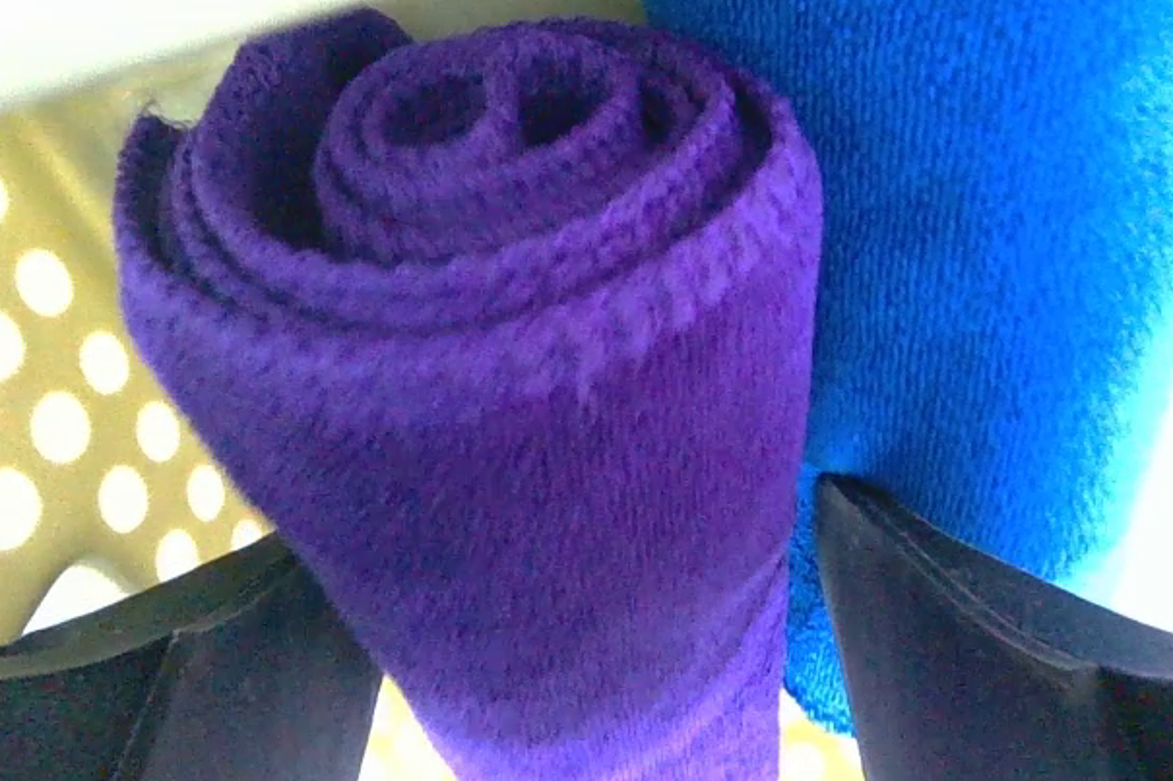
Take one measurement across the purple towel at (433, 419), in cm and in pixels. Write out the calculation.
Physical span ≈ 6.5 cm
Opposite edges: (182, 410), (802, 433)
Span in pixels = √((802 - 182)² + (433 - 410)²) = 620 px
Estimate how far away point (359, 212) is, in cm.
7.4
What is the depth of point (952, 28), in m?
0.089
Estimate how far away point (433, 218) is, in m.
0.073
